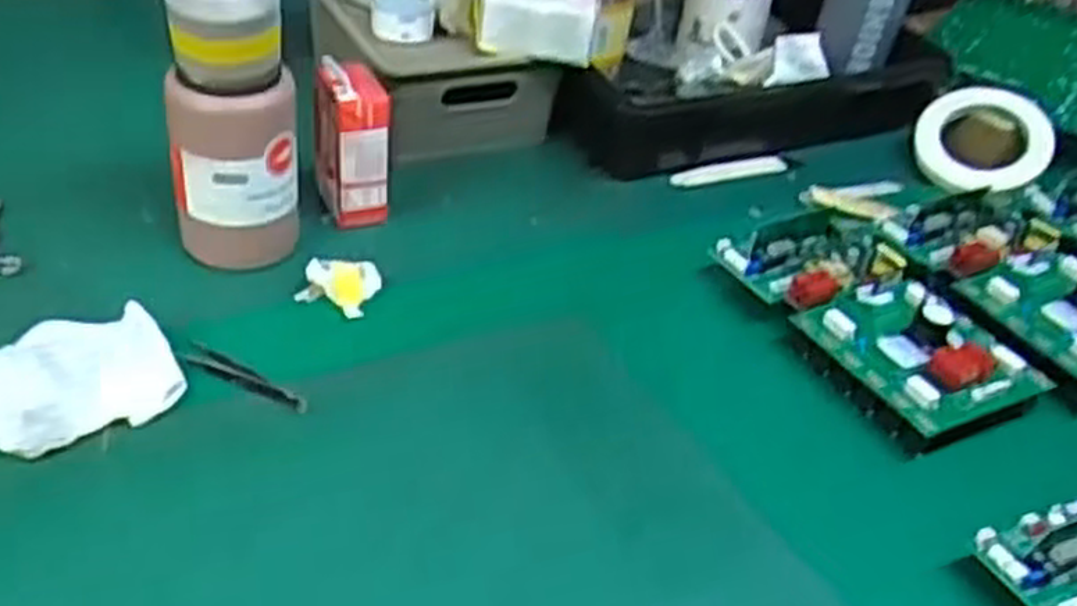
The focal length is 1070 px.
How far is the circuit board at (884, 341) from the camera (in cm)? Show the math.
Edge pixels: (763, 225), (991, 423)
Physical size ≈ 22.4 cm
Apparent size = √((991 - 763)² + (423 - 225)²) = 302 px
Depth = focal length · physical size / apparent size = 1070 · 22.4 / 302 = 79.4 cm
